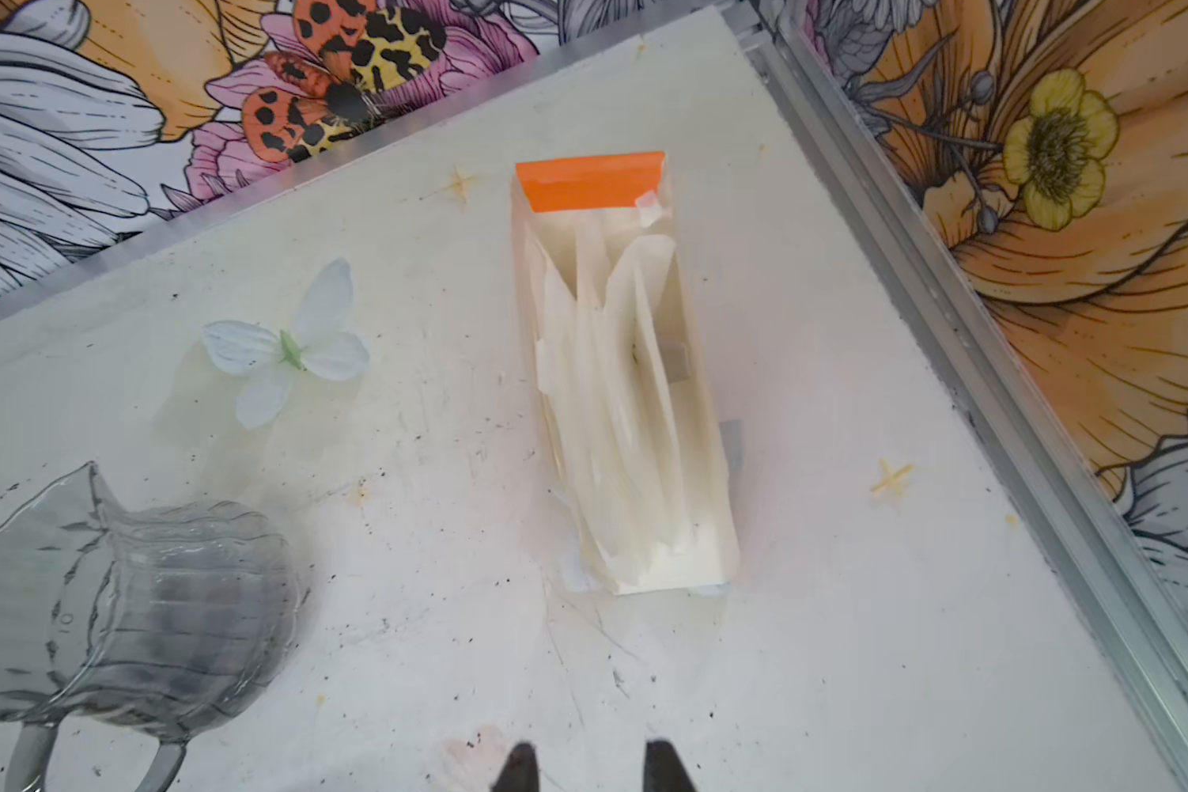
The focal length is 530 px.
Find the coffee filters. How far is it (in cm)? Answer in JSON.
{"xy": [620, 425], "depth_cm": 18.1}
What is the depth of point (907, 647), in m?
0.24
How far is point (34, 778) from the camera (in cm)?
19.9
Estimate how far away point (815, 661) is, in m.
0.25
